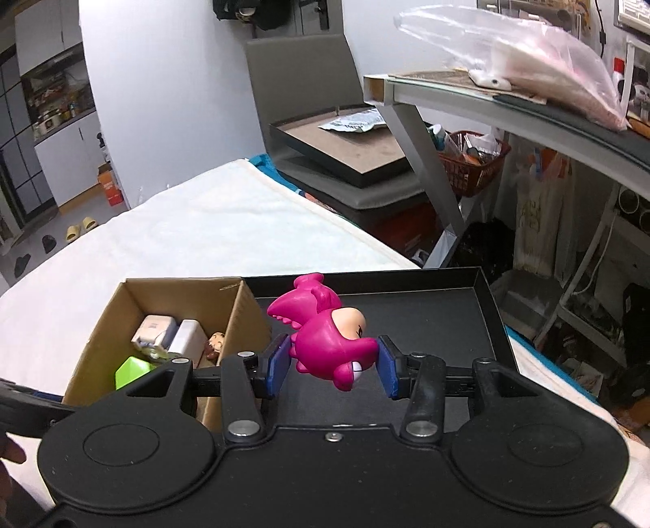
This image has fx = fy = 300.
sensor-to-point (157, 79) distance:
112.0 cm.
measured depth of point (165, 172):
140.4 cm.
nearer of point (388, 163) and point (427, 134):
Point (427, 134).
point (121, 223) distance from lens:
58.6 cm.
